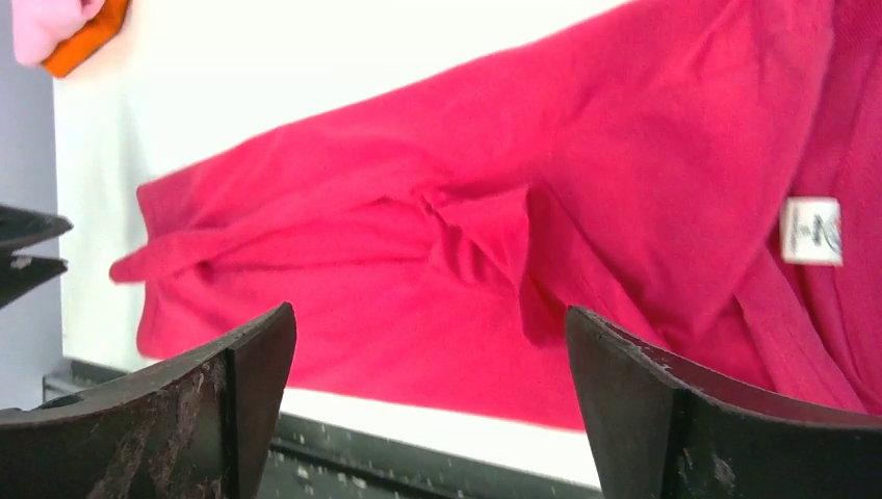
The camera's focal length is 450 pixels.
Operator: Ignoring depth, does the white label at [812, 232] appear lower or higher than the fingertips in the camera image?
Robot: higher
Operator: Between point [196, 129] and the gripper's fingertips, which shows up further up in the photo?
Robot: point [196, 129]
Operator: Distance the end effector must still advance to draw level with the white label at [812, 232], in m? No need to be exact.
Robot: 0.05
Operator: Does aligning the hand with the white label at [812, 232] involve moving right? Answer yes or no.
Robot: yes
